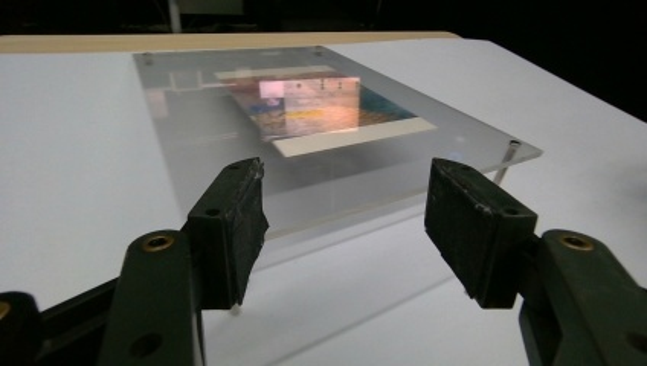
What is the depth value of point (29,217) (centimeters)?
20.6 centimeters
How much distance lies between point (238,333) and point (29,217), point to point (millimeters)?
153 millimeters
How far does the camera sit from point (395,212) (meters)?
0.267 meters
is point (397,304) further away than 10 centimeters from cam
Yes
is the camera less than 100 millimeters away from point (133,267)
Yes
